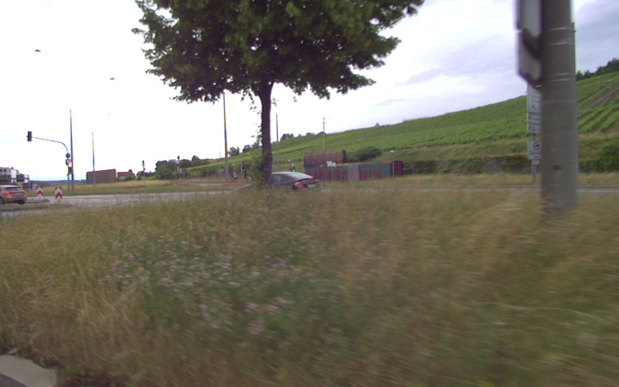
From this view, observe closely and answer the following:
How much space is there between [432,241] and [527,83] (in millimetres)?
21766

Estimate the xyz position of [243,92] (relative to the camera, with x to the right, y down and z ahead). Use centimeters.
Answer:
(-152, -226, 972)

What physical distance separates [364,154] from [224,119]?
2832 centimetres

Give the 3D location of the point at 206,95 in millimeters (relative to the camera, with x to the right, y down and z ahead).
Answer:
(-2418, -2227, 9812)

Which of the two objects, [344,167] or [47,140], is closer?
[47,140]

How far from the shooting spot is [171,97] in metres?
9.51

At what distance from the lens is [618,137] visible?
50422mm

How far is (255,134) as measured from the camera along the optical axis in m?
9.88

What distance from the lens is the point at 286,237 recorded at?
595cm

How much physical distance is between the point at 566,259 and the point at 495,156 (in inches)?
2239

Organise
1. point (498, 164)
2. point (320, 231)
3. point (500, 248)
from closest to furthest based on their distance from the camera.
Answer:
point (500, 248)
point (320, 231)
point (498, 164)

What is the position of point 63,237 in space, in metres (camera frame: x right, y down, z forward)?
(-4.18, 0.73, 6.91)

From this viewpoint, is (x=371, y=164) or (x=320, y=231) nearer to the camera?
(x=320, y=231)

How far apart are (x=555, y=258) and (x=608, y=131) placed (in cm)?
6988

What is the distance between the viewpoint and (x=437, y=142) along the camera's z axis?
78901 mm

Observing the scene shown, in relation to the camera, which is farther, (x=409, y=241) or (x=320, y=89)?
(x=320, y=89)

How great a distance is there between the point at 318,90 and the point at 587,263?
7.88 metres

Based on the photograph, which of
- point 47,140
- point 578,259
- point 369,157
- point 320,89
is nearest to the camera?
point 578,259

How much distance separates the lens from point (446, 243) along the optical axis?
13.8 feet

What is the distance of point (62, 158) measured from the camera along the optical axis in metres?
45.7

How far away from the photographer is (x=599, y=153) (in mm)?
47335

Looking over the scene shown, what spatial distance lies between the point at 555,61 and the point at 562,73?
0.19m

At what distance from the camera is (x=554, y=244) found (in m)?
4.11
